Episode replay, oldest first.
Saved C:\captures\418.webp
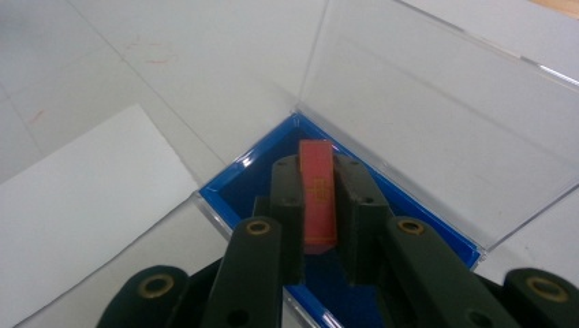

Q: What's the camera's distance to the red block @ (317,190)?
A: roughly 9.4 cm
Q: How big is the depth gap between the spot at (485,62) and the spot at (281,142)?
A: roughly 4.5 cm
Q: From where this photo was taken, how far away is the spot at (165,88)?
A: roughly 24.1 cm
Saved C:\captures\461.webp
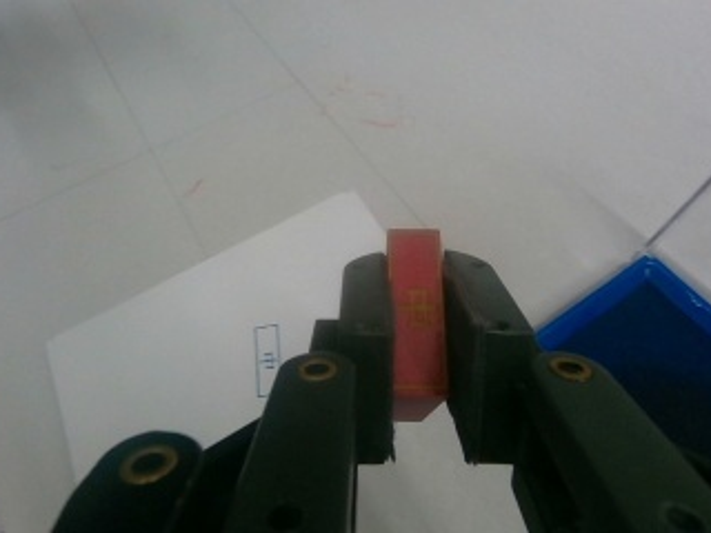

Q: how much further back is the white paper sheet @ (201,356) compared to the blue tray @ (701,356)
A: roughly 3.6 cm
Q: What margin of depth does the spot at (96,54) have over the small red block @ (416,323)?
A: roughly 22.3 cm
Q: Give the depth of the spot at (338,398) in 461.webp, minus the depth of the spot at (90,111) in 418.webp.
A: -16.9 cm
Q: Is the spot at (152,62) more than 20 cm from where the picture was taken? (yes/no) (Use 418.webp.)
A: yes
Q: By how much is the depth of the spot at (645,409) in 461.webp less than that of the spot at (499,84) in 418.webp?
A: 6.5 cm
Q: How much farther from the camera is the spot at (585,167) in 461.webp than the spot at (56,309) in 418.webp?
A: 6.8 cm
